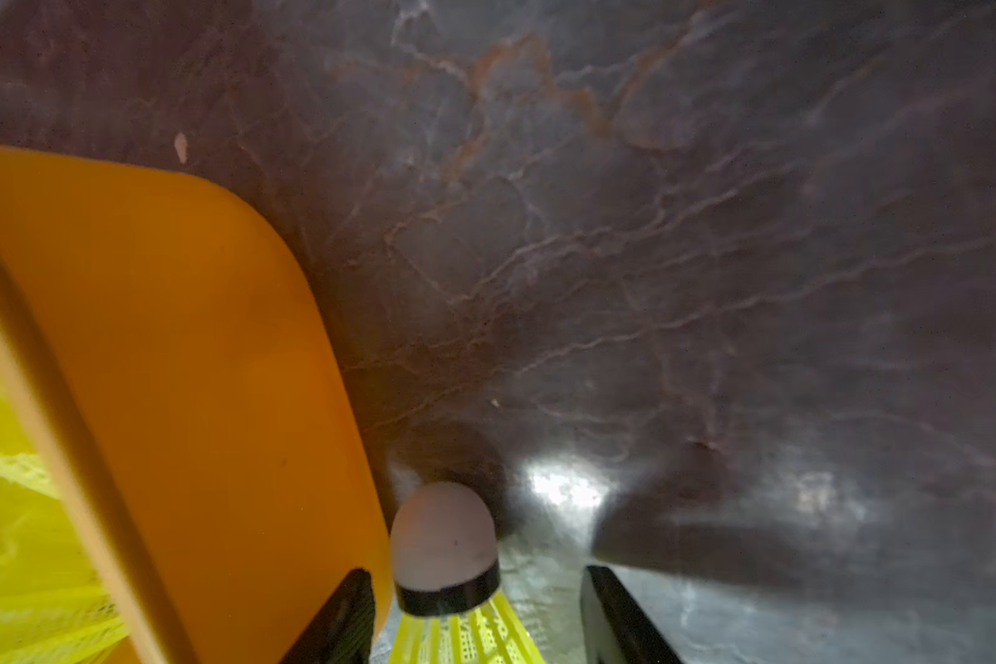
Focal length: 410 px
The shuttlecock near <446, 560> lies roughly 1.2 centimetres from the fingertips.
